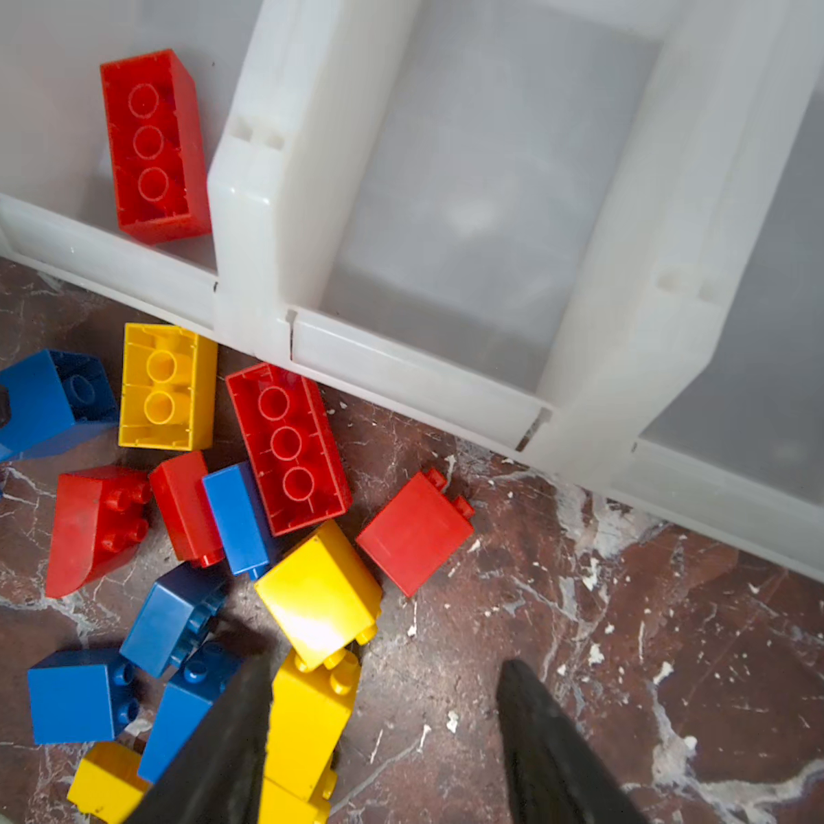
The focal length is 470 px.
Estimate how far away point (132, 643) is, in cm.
18.5
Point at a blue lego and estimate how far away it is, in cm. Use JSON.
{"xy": [81, 693], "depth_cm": 20.5}
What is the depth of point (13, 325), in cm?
22.3
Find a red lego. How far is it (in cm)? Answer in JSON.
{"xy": [150, 95], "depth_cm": 19.1}
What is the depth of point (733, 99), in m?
0.118
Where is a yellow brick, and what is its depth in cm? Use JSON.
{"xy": [168, 393], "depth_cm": 19.1}
